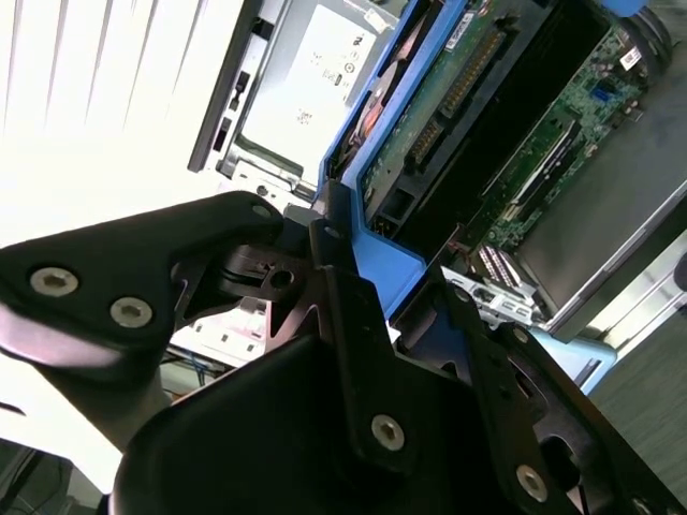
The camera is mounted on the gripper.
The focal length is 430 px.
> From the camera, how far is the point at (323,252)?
10.7 centimetres
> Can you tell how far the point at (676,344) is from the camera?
172.6 centimetres
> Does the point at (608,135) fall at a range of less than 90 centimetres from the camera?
yes
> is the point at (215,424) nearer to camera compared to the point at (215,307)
yes
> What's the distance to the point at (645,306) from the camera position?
57.5 centimetres
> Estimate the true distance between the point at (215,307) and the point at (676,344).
217.2 centimetres
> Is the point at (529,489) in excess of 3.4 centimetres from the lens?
yes
